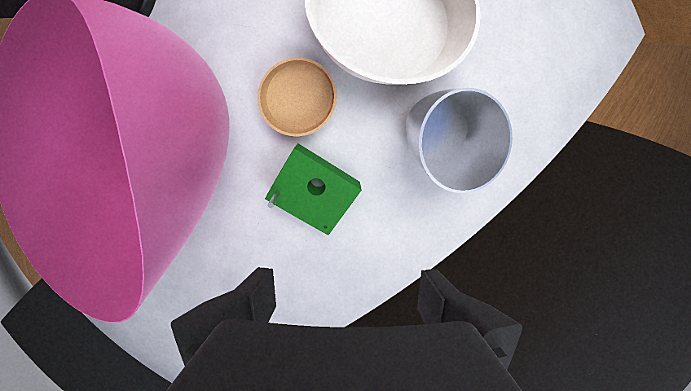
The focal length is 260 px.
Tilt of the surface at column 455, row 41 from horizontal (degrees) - 88 deg
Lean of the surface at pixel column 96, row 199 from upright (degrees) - 12 deg
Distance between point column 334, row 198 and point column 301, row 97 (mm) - 112 mm
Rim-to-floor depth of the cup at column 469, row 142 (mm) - 75 mm
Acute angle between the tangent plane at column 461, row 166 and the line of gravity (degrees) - 7 deg
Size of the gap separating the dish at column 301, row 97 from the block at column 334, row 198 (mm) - 11 mm
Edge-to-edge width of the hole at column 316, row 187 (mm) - 19 mm
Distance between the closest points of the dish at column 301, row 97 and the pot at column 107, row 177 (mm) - 33 mm
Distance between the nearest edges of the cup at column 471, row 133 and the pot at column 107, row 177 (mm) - 160 mm
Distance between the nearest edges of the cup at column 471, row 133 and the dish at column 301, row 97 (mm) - 73 mm
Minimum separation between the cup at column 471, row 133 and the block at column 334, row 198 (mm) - 64 mm
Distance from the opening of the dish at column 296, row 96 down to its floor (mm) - 16 mm
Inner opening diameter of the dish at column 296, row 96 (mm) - 74 mm
